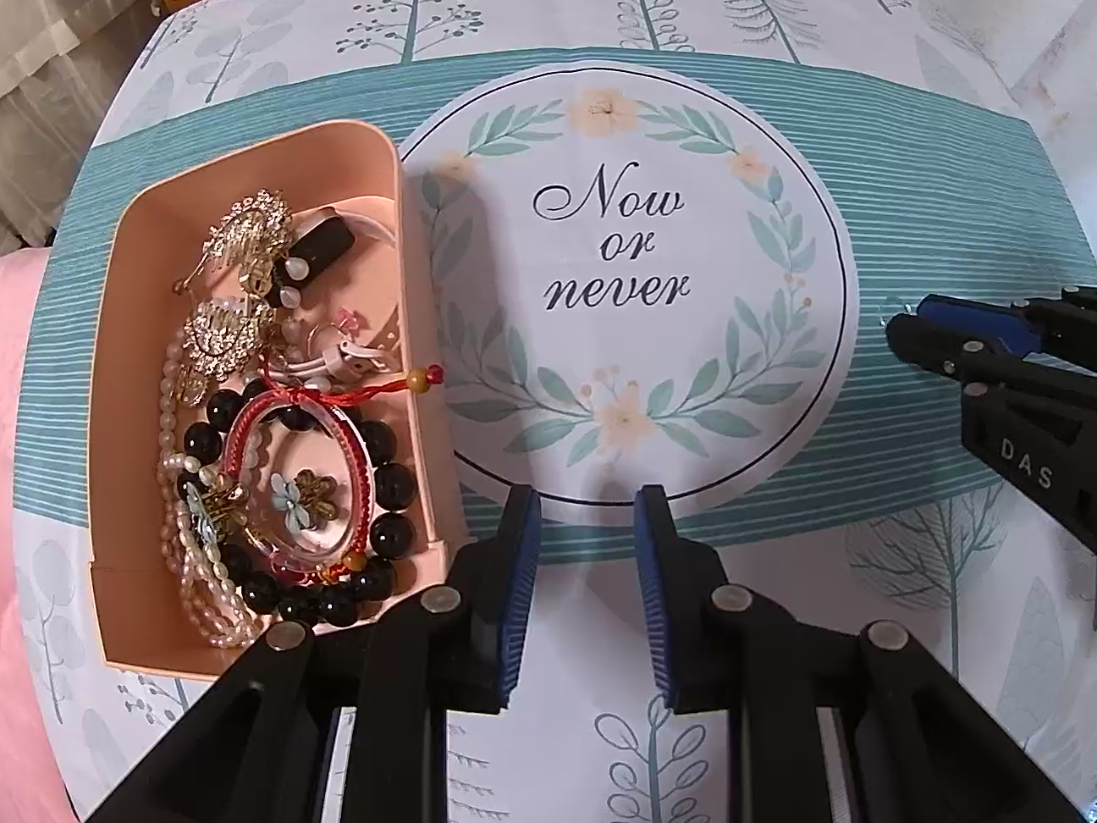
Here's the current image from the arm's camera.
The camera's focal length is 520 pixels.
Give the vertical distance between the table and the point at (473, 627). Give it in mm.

87

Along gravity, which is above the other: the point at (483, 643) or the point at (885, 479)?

point at (483, 643)

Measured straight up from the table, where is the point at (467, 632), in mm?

87

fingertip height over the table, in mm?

36

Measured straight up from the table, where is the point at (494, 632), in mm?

89

